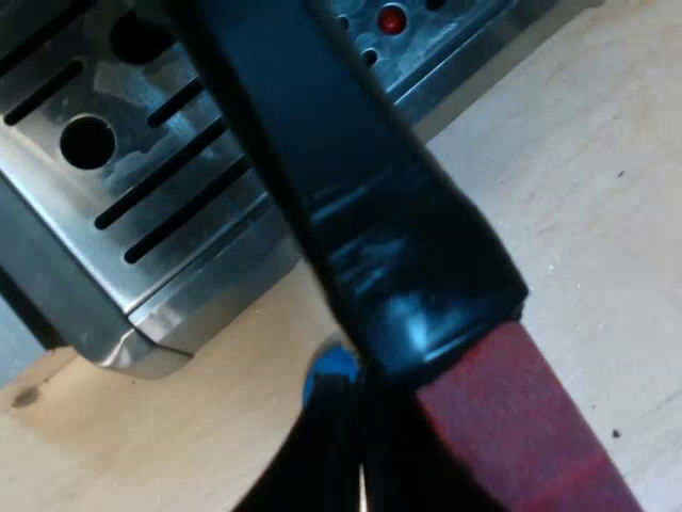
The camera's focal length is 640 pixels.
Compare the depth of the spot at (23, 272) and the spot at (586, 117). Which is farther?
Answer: The spot at (586, 117)
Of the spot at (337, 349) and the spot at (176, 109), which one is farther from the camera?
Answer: The spot at (337, 349)
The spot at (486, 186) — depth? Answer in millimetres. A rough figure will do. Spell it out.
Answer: Two hundred ninety-two millimetres
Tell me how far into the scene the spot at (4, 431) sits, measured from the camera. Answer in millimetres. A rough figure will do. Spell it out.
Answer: Two hundred seventy-two millimetres
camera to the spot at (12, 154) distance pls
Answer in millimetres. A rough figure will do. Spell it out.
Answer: Two hundred twenty millimetres
